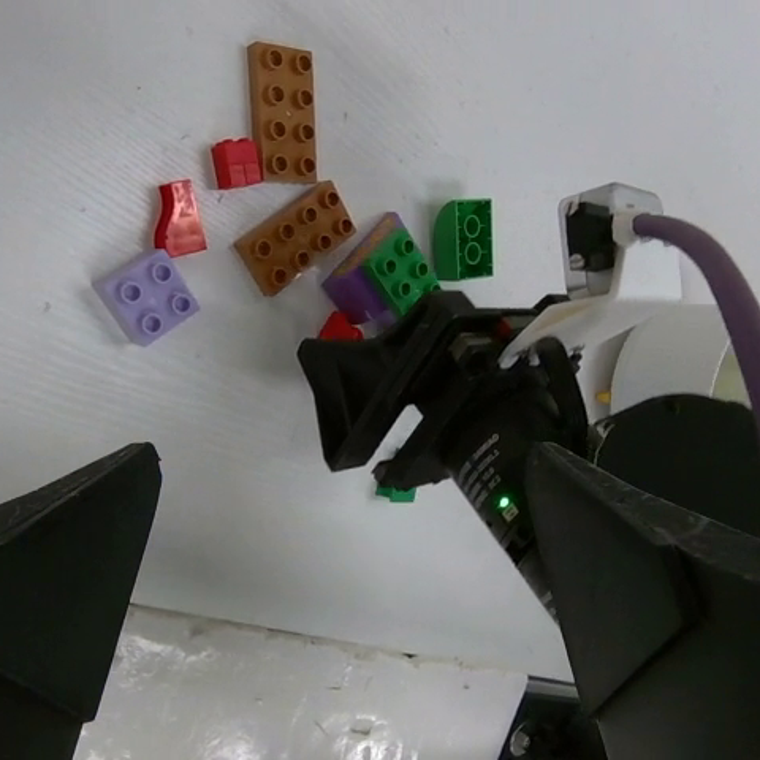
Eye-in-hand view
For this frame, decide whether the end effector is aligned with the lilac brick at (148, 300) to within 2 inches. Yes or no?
No
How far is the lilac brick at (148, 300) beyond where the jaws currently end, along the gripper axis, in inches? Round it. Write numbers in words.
Five inches
